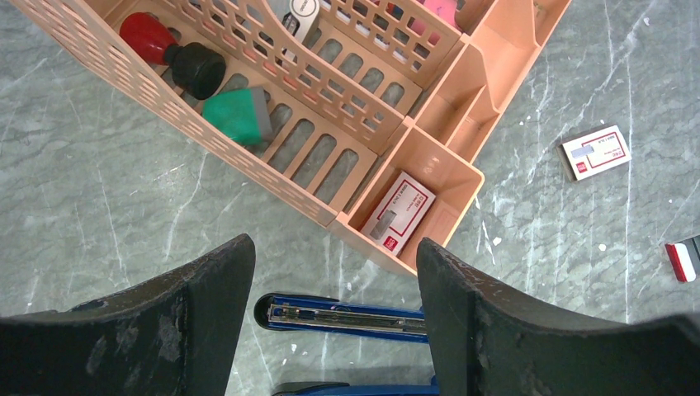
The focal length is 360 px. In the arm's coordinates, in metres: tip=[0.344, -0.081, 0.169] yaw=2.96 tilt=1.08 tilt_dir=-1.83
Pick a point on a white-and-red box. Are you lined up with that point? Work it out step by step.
White-and-red box: at (402, 208)
Spot straight below the gripper: (313, 254)
Error right in the picture ≈ 0.073 m
Error up in the picture ≈ 0.040 m
Picture right, in the arm's axes = (cos(yaw), sin(yaw)) = (cos(2.96), sin(2.96)) = (-0.984, 0.181)
Picture up, in the arm's axes = (-sin(yaw), cos(yaw)) = (-0.181, -0.984)
Move = error right * picture right + error up * picture up = 0.073 * (-0.984, 0.181) + 0.040 * (-0.181, -0.984) = (-0.079, -0.026) m
Goal = tip + move = (0.344, -0.081) + (-0.079, -0.026) = (0.265, -0.107) m
Distance to move = sqrt((-0.079)^2 + (-0.026)^2) = 0.083 m
Lined up (within 0.02 m)? 0.083 >= 0.02, so no
